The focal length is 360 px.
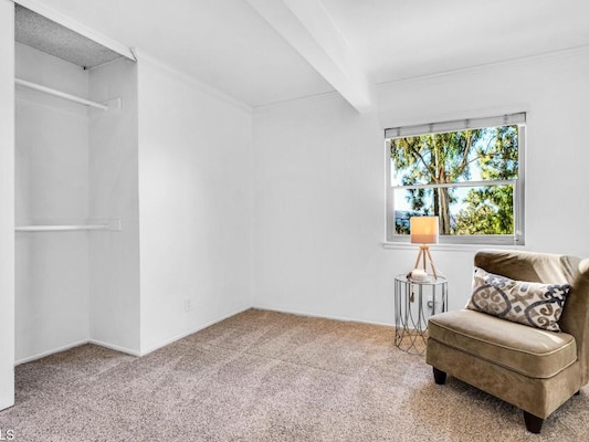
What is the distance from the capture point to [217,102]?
12.6ft

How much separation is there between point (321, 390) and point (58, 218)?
253cm

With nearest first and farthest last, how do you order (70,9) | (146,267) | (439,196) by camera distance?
(70,9) < (146,267) < (439,196)

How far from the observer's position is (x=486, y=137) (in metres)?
3.35

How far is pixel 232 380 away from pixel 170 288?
45.4 inches

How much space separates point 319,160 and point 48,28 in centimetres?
261

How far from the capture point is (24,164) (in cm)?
278

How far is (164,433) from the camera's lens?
1.89m

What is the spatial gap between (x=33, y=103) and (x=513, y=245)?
4195 millimetres

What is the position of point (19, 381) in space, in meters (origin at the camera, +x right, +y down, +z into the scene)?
(-1.88, 1.10, 2.42)

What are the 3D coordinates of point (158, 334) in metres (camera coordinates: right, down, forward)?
(-1.19, 0.99, 3.11)

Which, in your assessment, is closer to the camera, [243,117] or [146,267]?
[146,267]

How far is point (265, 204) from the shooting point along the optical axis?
4350 mm

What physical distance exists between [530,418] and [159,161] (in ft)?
10.3

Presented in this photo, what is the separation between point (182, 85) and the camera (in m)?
3.38

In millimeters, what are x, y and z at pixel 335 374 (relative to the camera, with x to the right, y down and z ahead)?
(292, 1101, 2594)

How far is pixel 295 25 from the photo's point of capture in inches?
83.5

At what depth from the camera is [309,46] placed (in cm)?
235

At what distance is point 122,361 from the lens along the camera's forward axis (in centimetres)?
281

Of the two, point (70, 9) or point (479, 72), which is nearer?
point (70, 9)

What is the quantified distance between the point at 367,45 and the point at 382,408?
263 cm

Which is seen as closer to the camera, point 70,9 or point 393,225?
point 70,9

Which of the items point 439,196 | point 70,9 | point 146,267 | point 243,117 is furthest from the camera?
point 243,117
